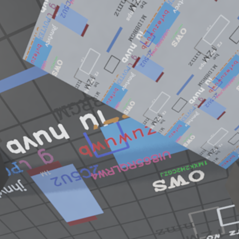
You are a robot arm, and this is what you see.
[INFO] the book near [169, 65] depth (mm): 166
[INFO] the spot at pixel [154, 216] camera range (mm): 281
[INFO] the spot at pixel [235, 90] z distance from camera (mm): 177
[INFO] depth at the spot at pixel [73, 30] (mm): 153
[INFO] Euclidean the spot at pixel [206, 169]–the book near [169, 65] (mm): 137
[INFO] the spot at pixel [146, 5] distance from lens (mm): 146
